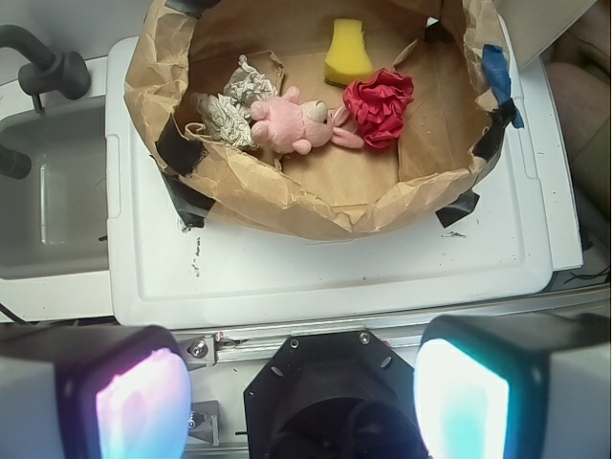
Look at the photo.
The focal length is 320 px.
Under 47 centimeters from the camera, pixel (466, 311)? Answer yes or no.
Answer: Yes
Could you figure out which of pixel (126, 296) and the grey sink at (48, 202) is farther away?
Answer: The grey sink at (48, 202)
Give me the depth of pixel (257, 344).
Answer: About 28.5 centimeters
What is the distance between pixel (466, 311) and the grey sink at (48, 202), measured point to point?
Answer: About 49.7 centimeters
Can you tell how far pixel (510, 185) is from the camera?
Answer: About 28.3 centimeters
